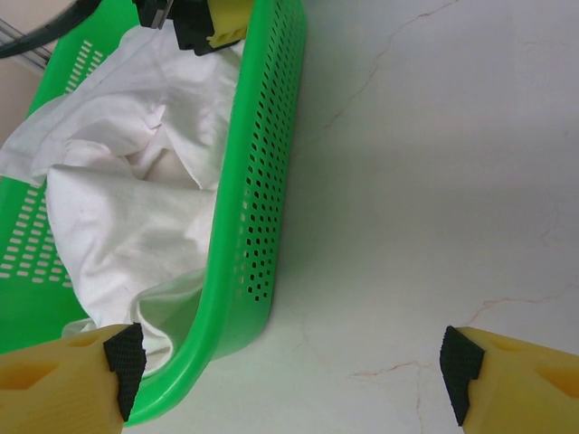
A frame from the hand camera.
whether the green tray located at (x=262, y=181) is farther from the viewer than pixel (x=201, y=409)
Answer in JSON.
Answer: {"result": false}
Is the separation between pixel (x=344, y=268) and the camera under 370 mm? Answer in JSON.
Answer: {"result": true}
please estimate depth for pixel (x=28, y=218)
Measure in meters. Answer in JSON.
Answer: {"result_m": 0.305}
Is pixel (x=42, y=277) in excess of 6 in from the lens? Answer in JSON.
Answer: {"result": true}
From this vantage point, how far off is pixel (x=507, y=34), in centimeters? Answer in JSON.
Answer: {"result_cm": 22.4}
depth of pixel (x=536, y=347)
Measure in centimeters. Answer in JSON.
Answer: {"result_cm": 7.7}
